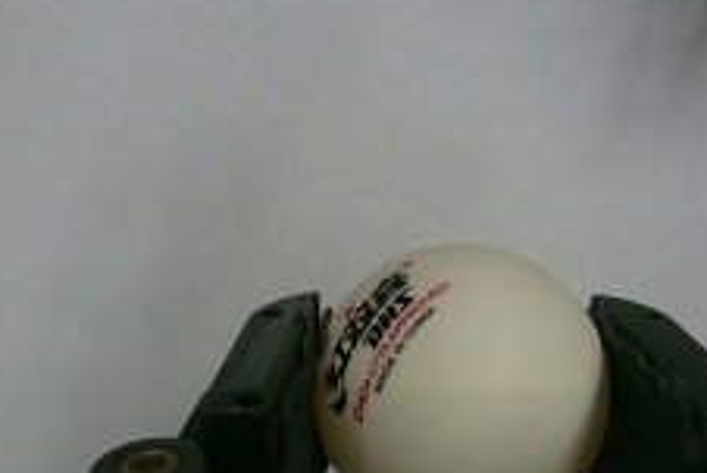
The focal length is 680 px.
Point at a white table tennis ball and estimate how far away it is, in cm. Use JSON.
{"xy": [461, 371], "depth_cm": 7.1}
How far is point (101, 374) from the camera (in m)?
0.204
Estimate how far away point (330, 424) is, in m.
0.078
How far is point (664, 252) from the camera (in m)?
0.229
